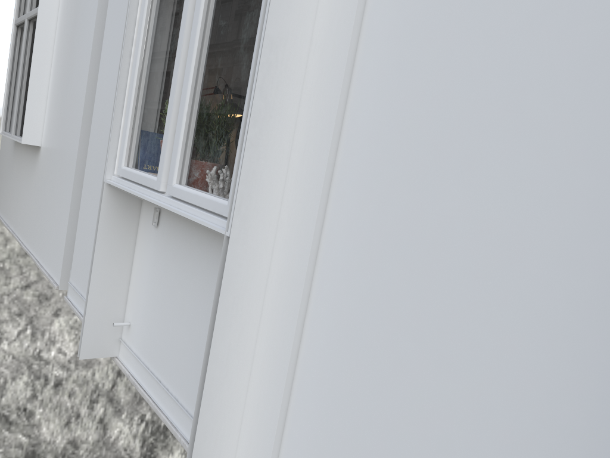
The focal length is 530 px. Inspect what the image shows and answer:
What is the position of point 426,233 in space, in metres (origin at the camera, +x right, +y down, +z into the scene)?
(0.26, 0.01, 1.11)

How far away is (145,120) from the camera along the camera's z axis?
2.08 m

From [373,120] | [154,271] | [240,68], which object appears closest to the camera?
[373,120]

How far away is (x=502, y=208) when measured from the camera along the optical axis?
0.98m

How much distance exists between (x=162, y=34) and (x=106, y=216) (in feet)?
2.60

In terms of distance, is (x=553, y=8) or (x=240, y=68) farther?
(x=240, y=68)

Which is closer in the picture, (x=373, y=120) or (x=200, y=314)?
(x=373, y=120)

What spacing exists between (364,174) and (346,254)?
0.20 meters

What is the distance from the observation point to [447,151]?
1.09 metres

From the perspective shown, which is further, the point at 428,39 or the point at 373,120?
the point at 373,120

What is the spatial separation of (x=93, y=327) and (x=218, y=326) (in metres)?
1.14

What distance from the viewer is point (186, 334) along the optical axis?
6.31ft

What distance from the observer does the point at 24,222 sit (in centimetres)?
424

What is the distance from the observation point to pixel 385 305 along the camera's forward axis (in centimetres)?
119

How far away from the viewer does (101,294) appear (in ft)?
7.61

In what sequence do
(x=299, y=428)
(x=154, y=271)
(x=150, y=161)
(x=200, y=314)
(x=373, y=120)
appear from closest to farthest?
(x=373, y=120), (x=299, y=428), (x=200, y=314), (x=150, y=161), (x=154, y=271)

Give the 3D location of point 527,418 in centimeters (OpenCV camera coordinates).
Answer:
(38, 33, 91)

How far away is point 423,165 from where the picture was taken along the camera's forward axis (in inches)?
44.5

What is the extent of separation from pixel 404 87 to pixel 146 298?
1496 millimetres

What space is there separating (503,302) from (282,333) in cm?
65

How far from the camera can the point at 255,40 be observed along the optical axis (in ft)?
4.87

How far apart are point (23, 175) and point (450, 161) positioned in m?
4.25

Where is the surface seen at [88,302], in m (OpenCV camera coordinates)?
(-0.94, 0.33, 2.29)
